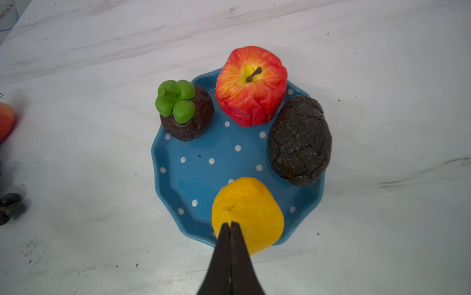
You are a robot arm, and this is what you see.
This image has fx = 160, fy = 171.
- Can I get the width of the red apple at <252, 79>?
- 2.4 inches
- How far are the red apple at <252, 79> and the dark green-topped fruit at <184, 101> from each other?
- 2.7 inches
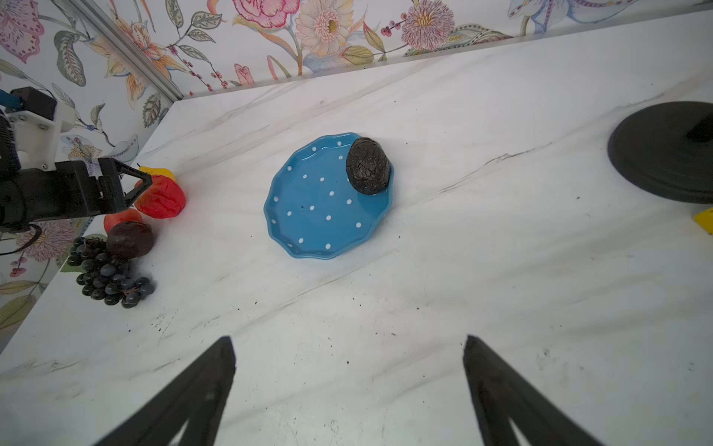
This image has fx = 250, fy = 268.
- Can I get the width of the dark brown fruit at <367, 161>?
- 2.2 inches
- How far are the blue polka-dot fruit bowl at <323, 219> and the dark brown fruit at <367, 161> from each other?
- 4.0 inches
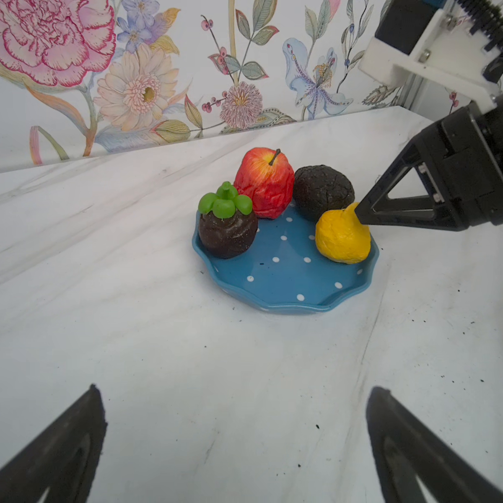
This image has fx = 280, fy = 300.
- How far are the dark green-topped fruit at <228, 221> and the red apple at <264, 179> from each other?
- 2.6 inches
